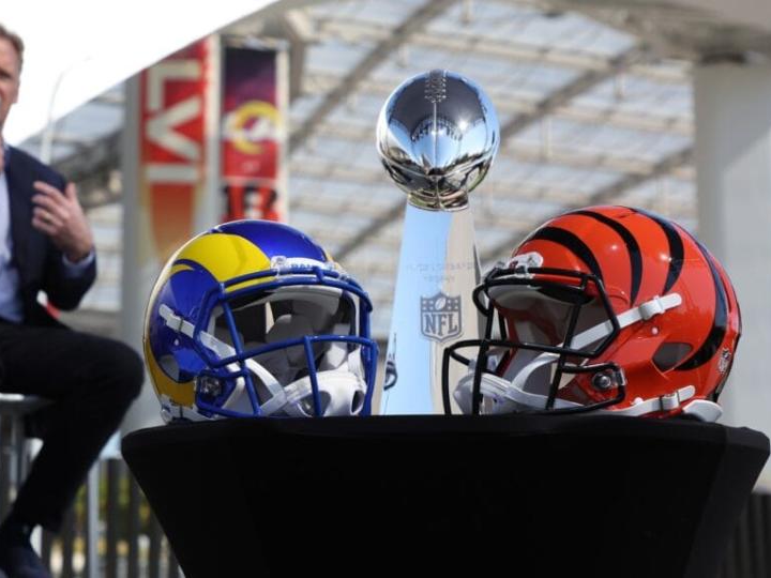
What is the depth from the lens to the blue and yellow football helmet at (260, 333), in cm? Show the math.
Opposite edges: (143, 349), (378, 350)
Physical span across the line of sight: about 25.7 cm
Apparent span = sqrt((378 - 143)^2 + (350 - 349)^2) = 235 px
Focal length: about 1380 px
Depth = focal length * physical span / apparent span = 1380 * 25.7 / 235 = 150.9 cm
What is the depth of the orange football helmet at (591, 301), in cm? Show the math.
Opposite edges: (447, 348), (737, 346)
Physical span across the line of sight: about 30.4 cm
Apparent span = sqrt((737 - 447)^2 + (348 - 346)^2) = 290 px
Depth = focal length * physical span / apparent span = 1380 * 30.4 / 290 = 144.7 cm
